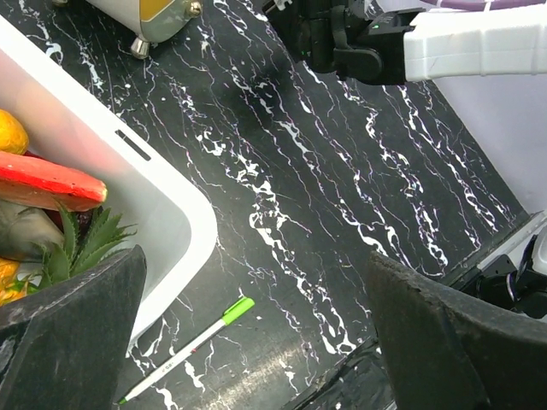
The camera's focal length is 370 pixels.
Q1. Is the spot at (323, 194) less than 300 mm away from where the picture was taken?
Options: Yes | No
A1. No

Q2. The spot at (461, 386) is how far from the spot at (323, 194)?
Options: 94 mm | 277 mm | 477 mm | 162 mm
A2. 477 mm

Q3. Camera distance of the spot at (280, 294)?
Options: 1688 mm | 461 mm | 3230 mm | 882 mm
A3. 461 mm

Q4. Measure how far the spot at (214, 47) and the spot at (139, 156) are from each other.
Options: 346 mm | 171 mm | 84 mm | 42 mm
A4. 346 mm

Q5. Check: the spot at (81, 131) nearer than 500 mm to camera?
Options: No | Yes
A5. Yes

